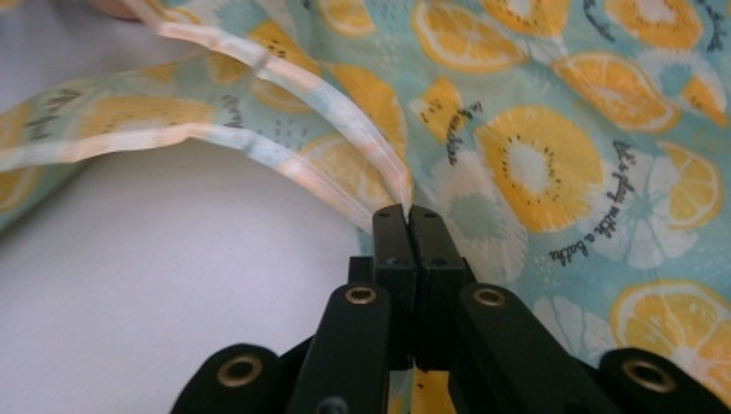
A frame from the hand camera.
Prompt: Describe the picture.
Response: A black gripper's jaws are closed at the pale-trimmed edge of a blue-green cloth printed with yellow and orange fruit, with a plain white surface to the left.

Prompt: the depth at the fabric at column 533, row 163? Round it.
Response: approximately 5 in

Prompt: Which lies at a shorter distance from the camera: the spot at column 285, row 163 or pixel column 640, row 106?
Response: the spot at column 285, row 163

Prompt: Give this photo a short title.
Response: Gripper at the edge of fruit-print fabric

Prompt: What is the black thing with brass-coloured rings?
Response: It is a gripper with two jaws.

